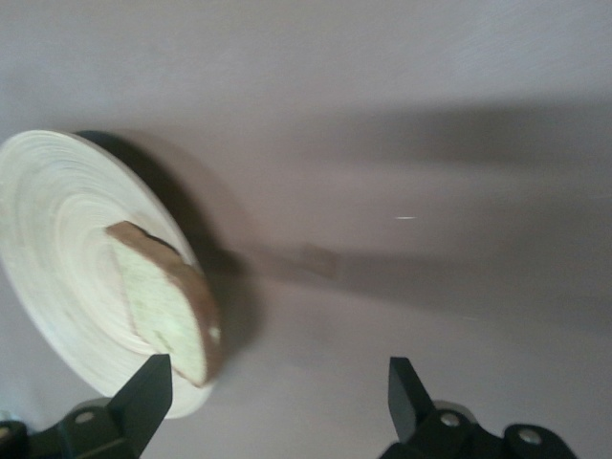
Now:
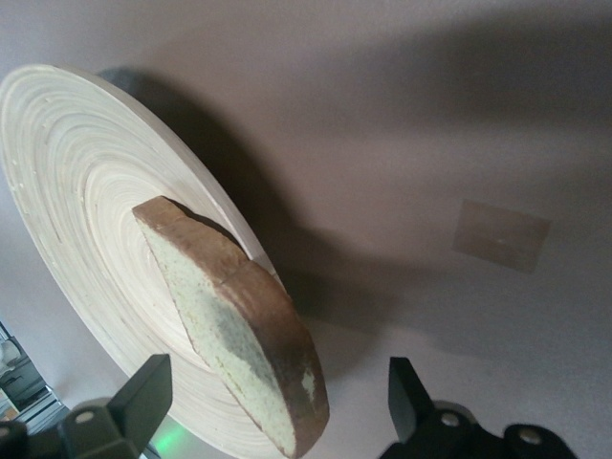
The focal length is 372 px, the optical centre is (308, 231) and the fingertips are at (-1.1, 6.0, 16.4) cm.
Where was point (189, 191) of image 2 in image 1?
[148, 220]
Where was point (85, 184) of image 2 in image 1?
[60, 204]
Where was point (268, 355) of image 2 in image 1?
[196, 315]
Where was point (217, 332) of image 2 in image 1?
[162, 309]
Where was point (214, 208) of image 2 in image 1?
[166, 233]
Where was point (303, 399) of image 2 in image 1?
[212, 342]
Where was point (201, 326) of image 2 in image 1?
[148, 309]
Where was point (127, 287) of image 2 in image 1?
[78, 286]
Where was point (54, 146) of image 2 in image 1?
[42, 177]
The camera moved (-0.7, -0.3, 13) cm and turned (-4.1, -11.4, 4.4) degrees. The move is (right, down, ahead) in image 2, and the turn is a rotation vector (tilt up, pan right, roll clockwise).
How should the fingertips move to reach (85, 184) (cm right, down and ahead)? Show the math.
Match in image 1: (60, 204)
Lens distortion: small
Without the rotation = (60, 204) rotated by (4.1, 11.4, -4.4) degrees = (152, 196)
Shift in x = 152 - 85 = 67 px
Pixels from centre = 152 - 308 = -156 px
Depth = (focal length · move right - pixels from centre · move ahead) / shift = (372 · (-0.7) - (-156) · 13) / 67 = (-260.4 - (-2028)) / 67 = 1767.6 / 67 = 26.4 cm
Right of the camera ≈ -16.0 cm
Down from the camera ≈ -3.4 cm
From the fingertips = (right, down, depth) - fingertips = (-16.0, -3.4, 26.4) - (-1.1, 6.0, 16.4) = (-14.9, -9.4, 10.0) cm
If I closed now, would that point be between the fingertips? no
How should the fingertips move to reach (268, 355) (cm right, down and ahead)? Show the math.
Match in image 1: (196, 315)
Lens distortion: small
Without the rotation = (196, 315) rotated by (4.1, 11.4, -4.4) degrees = (279, 290)
Shift in y = 290 - 355 = -65 px
Pixels from centre = 290 - 231 = 59 px
Depth = (focal length · move down - pixels from centre · move ahead) / shift = (372 · (-0.3) - 59 · 13) / (-65) = (-111.6 - 767) / (-65) = -878.6 / (-65) = 13.5 cm
Right of the camera = (x - centre x) · depth / focal length = (268 - 308) · 13.5 / 372 = -1.5 cm
Down from the camera = (y - centre y) · depth / focal length = (355 - 231) · 13.5 / 372 = 4.5 cm
From the fingertips = (right, down, depth) - fingertips = (-1.5, 4.5, 13.5) - (-1.1, 6.0, 16.4) = (-0.4, -1.5, -2.9) cm
If I closed now, would that point be between the fingertips? maybe
